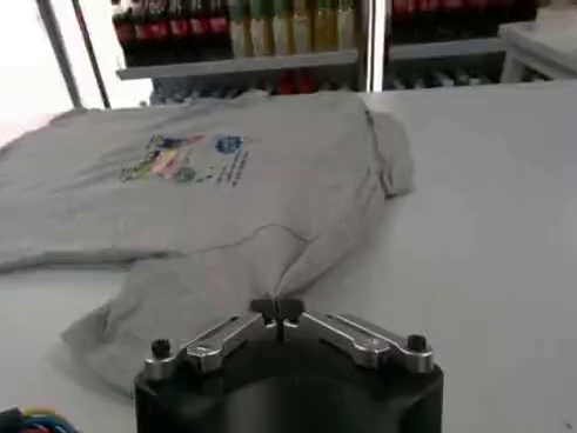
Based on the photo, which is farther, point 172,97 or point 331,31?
point 172,97

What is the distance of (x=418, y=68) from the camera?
4.895ft

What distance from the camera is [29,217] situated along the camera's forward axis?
1.277 ft

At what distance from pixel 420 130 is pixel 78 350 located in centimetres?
44.4

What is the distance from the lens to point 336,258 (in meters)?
0.301

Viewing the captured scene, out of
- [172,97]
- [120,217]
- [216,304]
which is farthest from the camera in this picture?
[172,97]

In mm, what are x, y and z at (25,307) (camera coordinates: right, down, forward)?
(-199, 69, 279)

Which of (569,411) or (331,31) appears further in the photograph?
(331,31)

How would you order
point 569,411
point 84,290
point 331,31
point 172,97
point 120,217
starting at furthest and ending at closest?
point 172,97
point 331,31
point 120,217
point 84,290
point 569,411

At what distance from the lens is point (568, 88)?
0.593 m

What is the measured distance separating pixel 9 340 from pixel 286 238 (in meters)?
0.210

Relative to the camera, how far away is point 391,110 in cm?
57.7

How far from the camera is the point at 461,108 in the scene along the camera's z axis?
0.556 meters

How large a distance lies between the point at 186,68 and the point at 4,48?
149.5cm

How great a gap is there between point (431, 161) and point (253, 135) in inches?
9.07

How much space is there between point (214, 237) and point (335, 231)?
0.104 metres

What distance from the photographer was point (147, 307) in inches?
10.24

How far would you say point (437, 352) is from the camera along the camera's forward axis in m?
0.226

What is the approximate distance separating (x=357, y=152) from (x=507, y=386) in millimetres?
299

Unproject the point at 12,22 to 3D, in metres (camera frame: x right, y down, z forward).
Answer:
(-1.500, -1.049, 2.030)

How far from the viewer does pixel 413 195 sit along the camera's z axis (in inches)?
14.61

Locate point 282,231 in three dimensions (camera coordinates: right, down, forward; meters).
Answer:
(-0.005, 0.012, 0.322)

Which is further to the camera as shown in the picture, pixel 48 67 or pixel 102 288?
pixel 48 67
